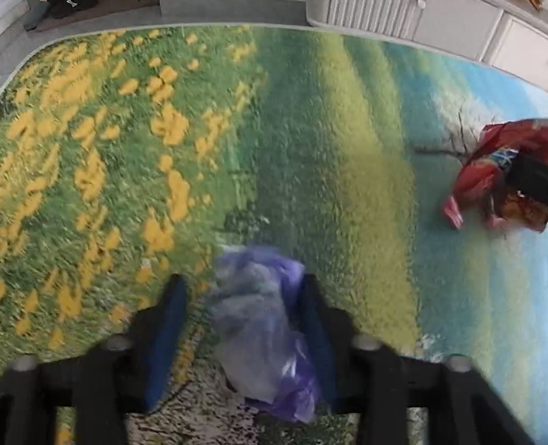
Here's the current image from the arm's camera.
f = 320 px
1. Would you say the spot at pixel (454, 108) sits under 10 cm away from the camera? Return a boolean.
false
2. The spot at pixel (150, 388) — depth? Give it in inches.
Approximately 2.6 in.
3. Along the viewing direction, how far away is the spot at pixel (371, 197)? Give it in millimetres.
159 mm, roughly.
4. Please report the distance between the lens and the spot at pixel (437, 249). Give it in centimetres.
I'd say 14.7 cm.
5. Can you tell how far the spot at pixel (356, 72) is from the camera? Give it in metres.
Estimated at 0.209 m.
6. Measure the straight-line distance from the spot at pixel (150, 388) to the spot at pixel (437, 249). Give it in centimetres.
About 14.0 cm apart.
